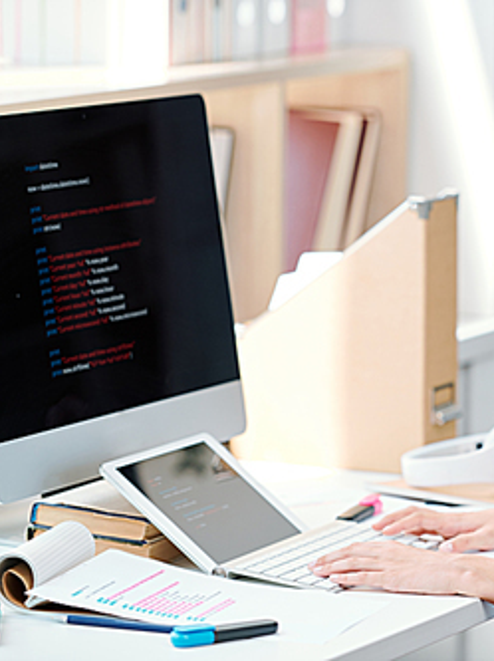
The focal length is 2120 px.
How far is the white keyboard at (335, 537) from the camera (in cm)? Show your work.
Edges: (218, 571), (441, 538)
Physical span ≈ 22.2 cm
Apparent span = √((441 - 218)² + (571 - 538)²) = 225 px
Distance = focal length · physical span / apparent span = 2120 · 22.2 / 225 = 209.2 cm
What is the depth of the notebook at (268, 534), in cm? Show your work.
Edges: (101, 467), (439, 545)
Physical span ≈ 34.6 cm
Apparent span = √((439 - 101)² + (545 - 467)²) = 347 px
Distance = focal length · physical span / apparent span = 2120 · 34.6 / 347 = 211.4 cm
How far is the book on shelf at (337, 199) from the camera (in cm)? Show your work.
Edges: (298, 107), (292, 270)
Physical span ≈ 24.5 cm
Apparent span = √((298 - 292)² + (270 - 107)²) = 163 px
Distance = focal length · physical span / apparent span = 2120 · 24.5 / 163 = 318.7 cm
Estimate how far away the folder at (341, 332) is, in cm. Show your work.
Edges: (397, 208), (397, 472)
Physical span ≈ 30.7 cm
Apparent span = 472 - 208 = 264 px
Distance = focal length · physical span / apparent span = 2120 · 30.7 / 264 = 246.5 cm
